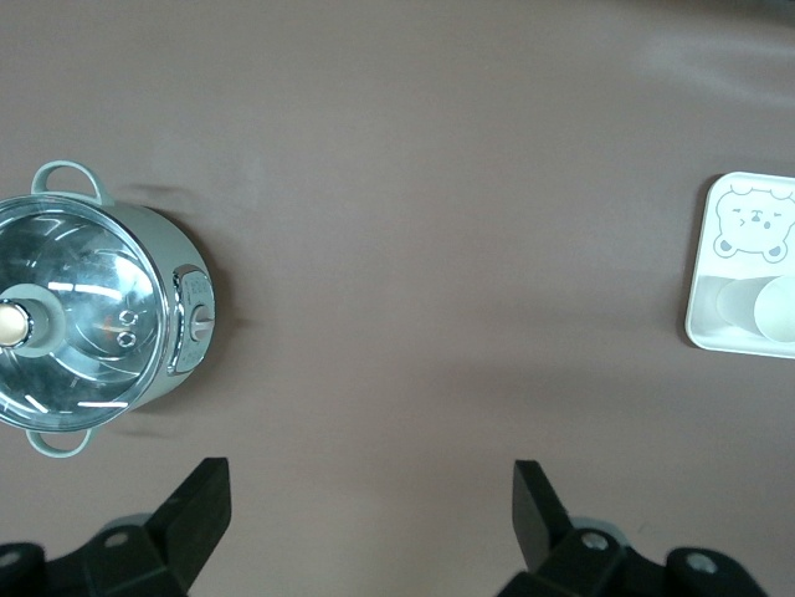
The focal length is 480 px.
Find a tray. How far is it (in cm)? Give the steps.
Position in the image: (745, 266)
Edges: (739, 172), (739, 352)
Size in the image = 352 − 172 = 180 px
True size ≈ 22.5 cm
Distance = focal length × true size ÷ size in the image = 480 × 22.5 ÷ 180 = 60.0 cm
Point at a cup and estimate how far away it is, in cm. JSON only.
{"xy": [776, 310], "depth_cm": 53.4}
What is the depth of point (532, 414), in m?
0.626
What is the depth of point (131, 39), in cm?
58.2
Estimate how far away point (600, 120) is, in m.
0.588
